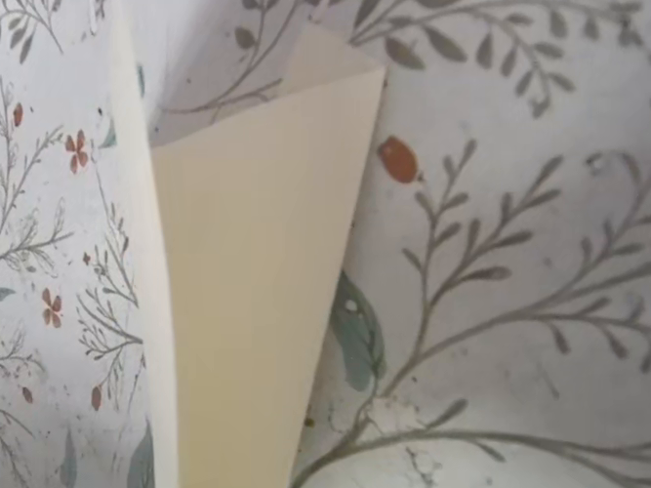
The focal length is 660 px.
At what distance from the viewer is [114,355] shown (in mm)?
196

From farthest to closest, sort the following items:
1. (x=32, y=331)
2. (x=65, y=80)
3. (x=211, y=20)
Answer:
(x=32, y=331) → (x=65, y=80) → (x=211, y=20)

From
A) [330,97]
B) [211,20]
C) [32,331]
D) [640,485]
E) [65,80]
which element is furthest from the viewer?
[32,331]

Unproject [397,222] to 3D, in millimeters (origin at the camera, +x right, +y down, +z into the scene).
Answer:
(13, -3, 135)

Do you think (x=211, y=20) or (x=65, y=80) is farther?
(x=65, y=80)

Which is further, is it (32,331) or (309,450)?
(32,331)

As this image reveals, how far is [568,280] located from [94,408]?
15.2 cm

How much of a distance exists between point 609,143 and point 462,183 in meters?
0.023

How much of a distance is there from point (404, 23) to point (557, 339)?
2.35 inches

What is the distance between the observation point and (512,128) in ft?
0.399

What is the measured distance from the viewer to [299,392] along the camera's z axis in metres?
0.144

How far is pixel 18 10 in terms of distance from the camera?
214 mm

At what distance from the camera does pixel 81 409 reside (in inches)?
8.30

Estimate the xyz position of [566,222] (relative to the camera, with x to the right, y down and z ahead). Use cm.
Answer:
(3.7, -0.2, 11.7)

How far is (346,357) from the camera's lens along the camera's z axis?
5.68 inches

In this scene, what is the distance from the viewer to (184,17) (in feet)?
0.546

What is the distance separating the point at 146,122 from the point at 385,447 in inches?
3.97

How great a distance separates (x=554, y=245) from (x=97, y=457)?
159 mm

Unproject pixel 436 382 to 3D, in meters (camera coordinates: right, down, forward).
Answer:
(0.020, 0.026, 0.132)

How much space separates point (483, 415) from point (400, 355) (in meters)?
0.019

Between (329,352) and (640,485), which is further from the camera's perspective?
(329,352)

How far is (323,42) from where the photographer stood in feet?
0.468

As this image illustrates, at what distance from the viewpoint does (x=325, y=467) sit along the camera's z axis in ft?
0.490
